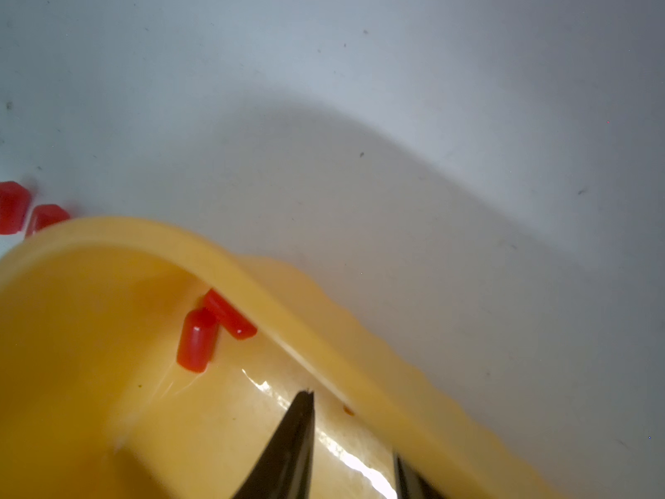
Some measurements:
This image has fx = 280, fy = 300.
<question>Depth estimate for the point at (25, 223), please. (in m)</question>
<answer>0.144 m</answer>
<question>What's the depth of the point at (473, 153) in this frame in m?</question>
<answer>0.099 m</answer>
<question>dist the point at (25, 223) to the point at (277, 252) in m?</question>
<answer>0.131 m</answer>
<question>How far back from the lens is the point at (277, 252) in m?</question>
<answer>0.117 m</answer>
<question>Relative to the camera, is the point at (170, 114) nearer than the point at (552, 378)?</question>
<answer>no</answer>
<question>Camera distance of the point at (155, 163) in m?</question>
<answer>0.127 m</answer>
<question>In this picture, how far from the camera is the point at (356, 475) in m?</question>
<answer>0.111 m</answer>
